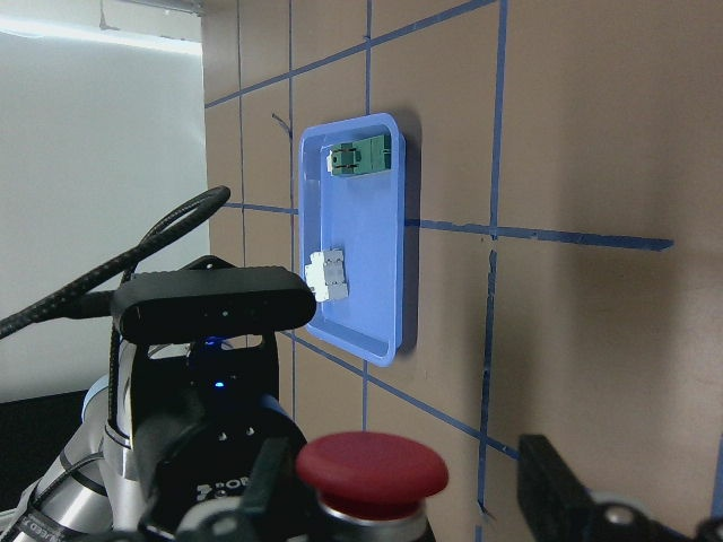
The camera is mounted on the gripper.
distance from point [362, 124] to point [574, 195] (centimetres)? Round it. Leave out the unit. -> 32
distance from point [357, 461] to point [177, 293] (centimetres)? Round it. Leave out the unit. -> 13
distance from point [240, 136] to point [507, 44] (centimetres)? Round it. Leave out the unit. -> 72
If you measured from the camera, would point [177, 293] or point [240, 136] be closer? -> point [177, 293]
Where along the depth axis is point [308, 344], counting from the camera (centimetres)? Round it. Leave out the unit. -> 94
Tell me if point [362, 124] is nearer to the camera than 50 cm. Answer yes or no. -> no
